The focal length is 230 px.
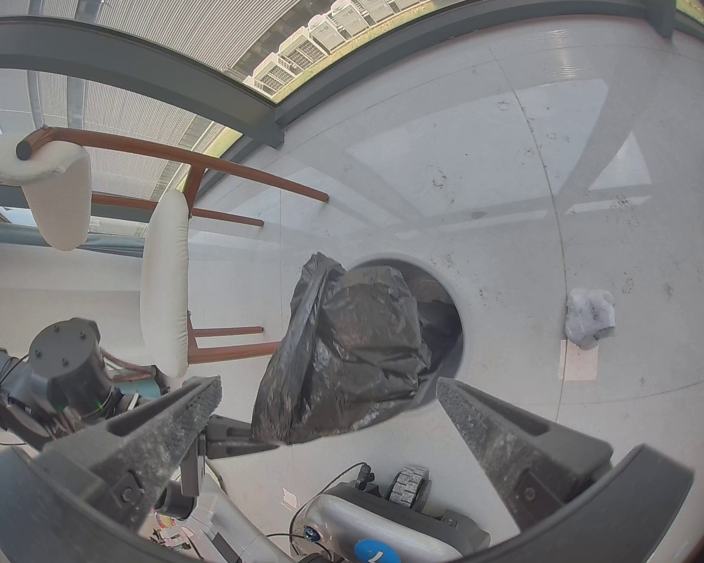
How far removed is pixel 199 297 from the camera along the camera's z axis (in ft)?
4.14

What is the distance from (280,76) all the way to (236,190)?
0.60m

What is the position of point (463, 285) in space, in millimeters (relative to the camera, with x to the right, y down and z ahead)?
(237, 10, 462)

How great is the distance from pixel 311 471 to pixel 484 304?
0.83 meters

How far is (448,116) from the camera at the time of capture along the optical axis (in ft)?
1.51

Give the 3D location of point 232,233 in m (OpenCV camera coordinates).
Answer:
(-0.586, -0.235, 1.012)

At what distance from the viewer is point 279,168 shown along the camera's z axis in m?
0.82

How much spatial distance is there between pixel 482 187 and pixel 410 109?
0.30m

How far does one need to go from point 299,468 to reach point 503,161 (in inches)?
46.28

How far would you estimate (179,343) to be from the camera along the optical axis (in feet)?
0.95

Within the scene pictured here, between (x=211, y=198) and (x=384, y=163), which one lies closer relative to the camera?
(x=384, y=163)

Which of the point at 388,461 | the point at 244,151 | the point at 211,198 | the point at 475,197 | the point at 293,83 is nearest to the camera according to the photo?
the point at 475,197

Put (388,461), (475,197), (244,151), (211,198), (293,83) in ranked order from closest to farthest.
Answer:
(475,197) < (388,461) < (293,83) < (244,151) < (211,198)

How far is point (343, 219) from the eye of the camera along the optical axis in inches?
25.08

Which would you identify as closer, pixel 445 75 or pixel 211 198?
pixel 445 75

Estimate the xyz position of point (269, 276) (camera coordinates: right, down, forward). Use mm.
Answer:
(-313, -16, 827)

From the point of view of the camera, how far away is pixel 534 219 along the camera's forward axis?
378 millimetres

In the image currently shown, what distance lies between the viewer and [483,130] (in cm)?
41.9

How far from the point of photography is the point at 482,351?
435mm

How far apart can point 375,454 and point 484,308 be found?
50.0 cm

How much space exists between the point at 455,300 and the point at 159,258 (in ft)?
1.90

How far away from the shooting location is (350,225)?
0.62 meters

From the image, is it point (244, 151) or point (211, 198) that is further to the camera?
point (211, 198)
